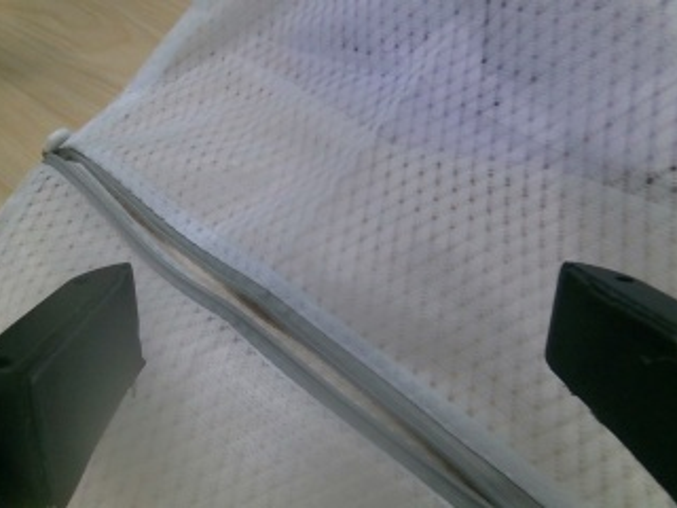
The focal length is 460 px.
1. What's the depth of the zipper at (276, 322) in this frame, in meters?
0.168 meters
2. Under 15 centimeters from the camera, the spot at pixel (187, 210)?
no
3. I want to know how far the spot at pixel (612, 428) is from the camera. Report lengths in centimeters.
8.3 centimeters
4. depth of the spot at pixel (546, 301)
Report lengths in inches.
6.0 inches
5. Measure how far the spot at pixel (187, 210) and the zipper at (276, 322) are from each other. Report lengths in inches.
2.6 inches
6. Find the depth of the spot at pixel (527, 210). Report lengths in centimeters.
16.4 centimeters
